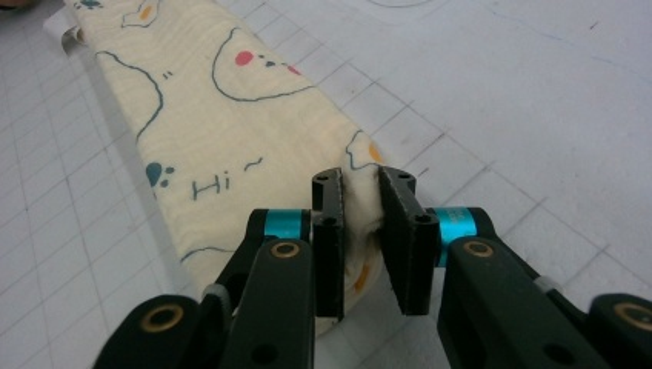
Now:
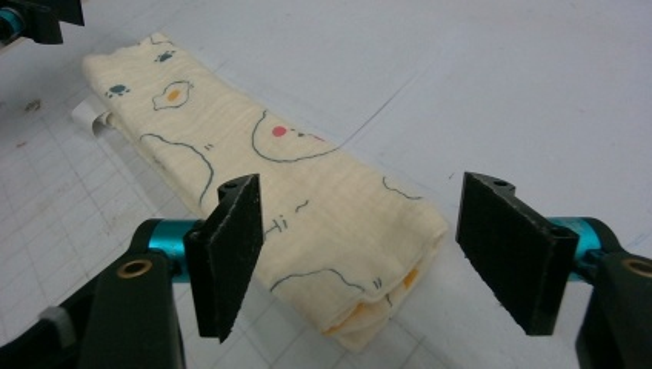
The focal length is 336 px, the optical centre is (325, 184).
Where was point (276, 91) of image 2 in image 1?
out of view
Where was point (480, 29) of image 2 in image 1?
out of view
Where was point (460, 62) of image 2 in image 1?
out of view
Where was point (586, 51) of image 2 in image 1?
out of view
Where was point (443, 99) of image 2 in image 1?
out of view
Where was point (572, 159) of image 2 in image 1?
out of view
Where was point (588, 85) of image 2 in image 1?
out of view
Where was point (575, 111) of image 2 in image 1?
out of view
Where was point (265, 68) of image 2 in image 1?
out of view
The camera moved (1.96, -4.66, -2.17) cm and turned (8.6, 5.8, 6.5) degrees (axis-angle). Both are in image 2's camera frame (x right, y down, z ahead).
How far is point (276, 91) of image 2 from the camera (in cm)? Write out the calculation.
Match in image 1: out of view, so can't triangulate
Depth by eye ≈ 23.4 cm
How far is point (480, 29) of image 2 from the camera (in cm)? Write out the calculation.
Match in image 1: out of view, so can't triangulate
Depth by eye ≈ 21.8 cm
